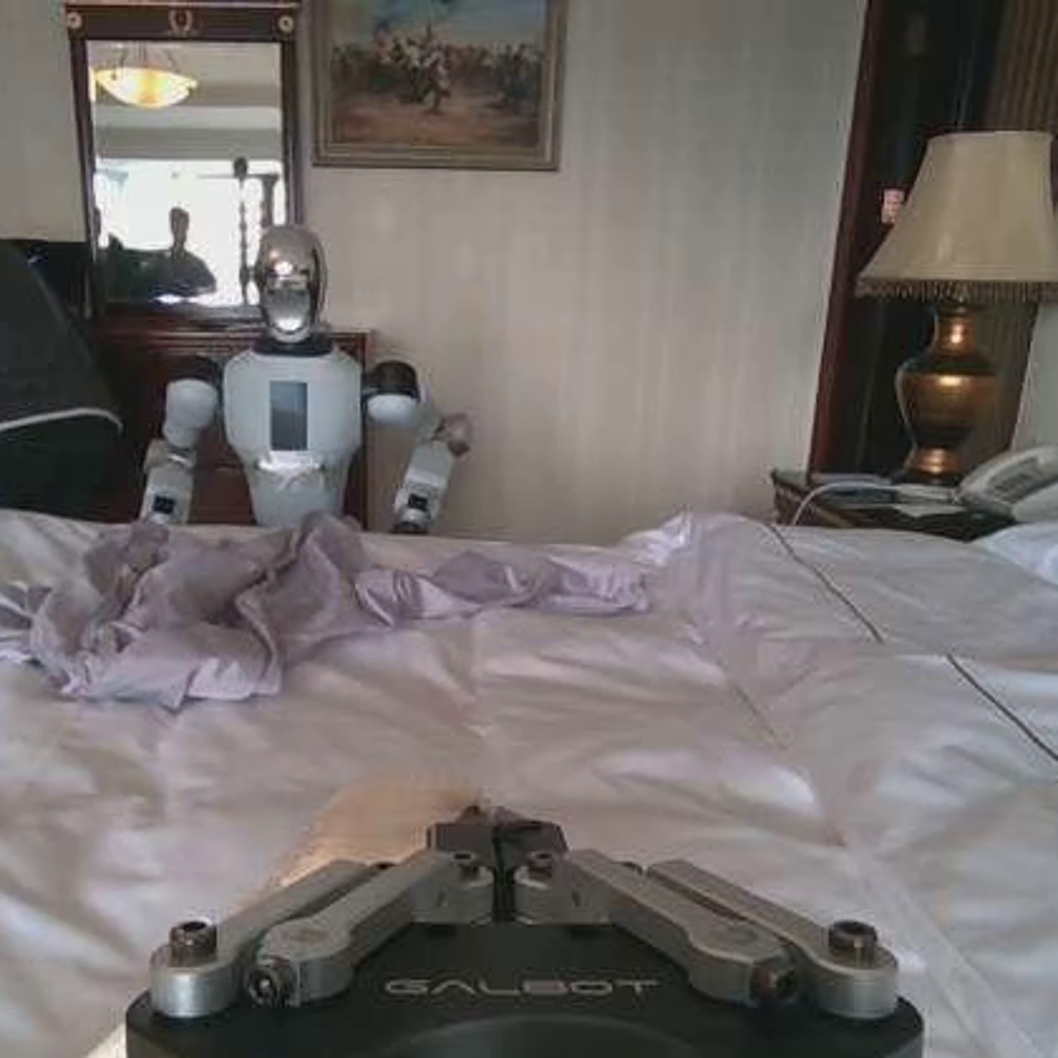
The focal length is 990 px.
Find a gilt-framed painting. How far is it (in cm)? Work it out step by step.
Location: (426, 81)
Opposite edges: (316, 85), (560, 85)
Span in the image = 560 - 316 = 244 px
Physical span ~ 78.3 cm
Distance from the camera = focal length * physical span / span in the image = 990 * 78.3 / 244 = 317.7 cm
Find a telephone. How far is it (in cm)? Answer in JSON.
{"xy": [1031, 484], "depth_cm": 190.1}
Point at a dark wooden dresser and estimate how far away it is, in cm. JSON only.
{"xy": [144, 351], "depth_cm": 293.2}
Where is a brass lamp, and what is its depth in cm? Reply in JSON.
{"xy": [968, 245], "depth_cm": 199.0}
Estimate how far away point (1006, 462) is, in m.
1.966
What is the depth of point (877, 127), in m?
3.103
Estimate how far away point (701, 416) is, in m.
3.494
